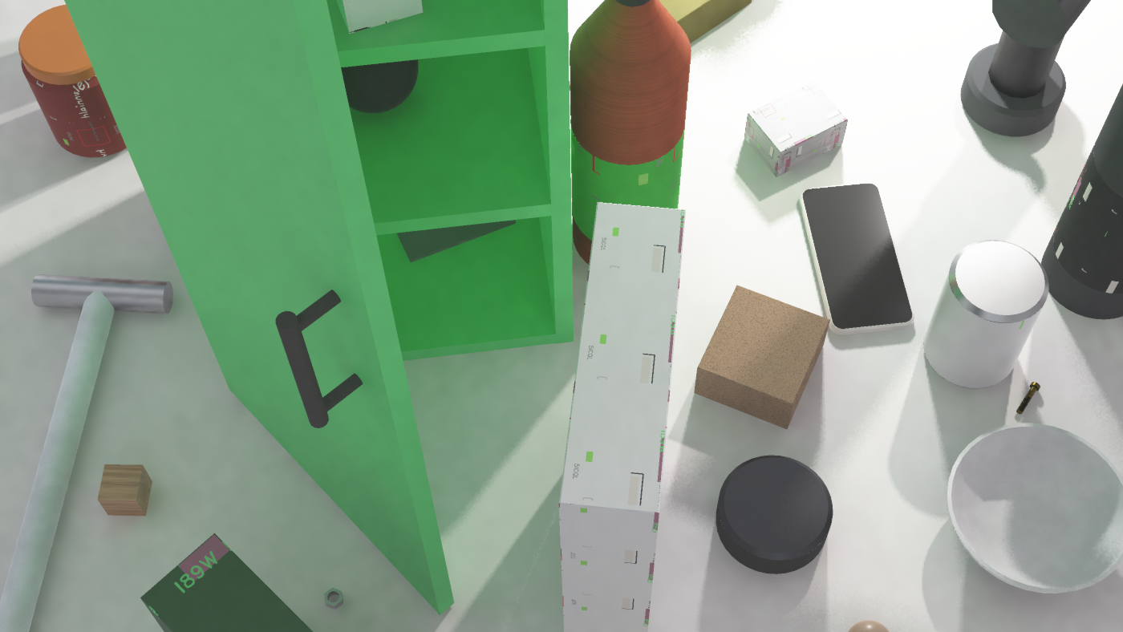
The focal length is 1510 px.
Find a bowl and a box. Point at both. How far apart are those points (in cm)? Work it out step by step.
Bowl: pixel (1038, 508), depth: about 115.0 cm
Box: pixel (761, 356), depth: about 117.9 cm
Offset across the image: about 23.6 cm
Depth offset = 117.9 - 115.0 = 2.9 cm
Distance = sqrt(offset across the image^2 + depth offset^2) = sqrt(23.6^2 + 2.9^2) = 23.8 cm
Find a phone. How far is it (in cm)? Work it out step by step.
Position in the image: (856, 259)
Edge pixels: (815, 268), (896, 248)
Size in the image = sqrt((896 - 815)^2 + (268 - 248)^2) = 83 px
Actual size: about 7.2 cm
Distance = focal length * actual size / size in the image = 1510 * 7.2 / 83 = 131.0 cm
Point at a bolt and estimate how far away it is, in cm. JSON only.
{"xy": [1028, 397], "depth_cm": 119.7}
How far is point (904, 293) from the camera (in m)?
1.247
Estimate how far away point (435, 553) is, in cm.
102.8
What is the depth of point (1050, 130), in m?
1.343
